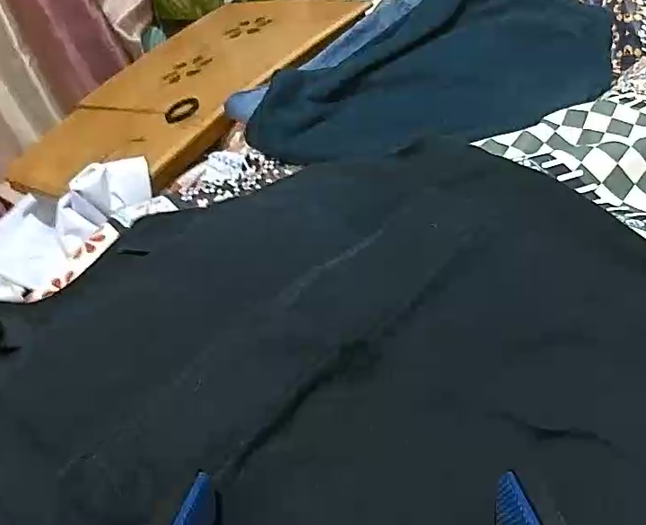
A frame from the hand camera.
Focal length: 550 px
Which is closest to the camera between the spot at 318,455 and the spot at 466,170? The spot at 318,455.
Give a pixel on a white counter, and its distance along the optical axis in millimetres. This photo doesn't show any white counter.
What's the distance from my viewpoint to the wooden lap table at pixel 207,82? 699 millimeters.
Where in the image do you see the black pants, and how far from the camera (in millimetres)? 421,379, 161 millimeters
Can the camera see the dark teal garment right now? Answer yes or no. Yes.
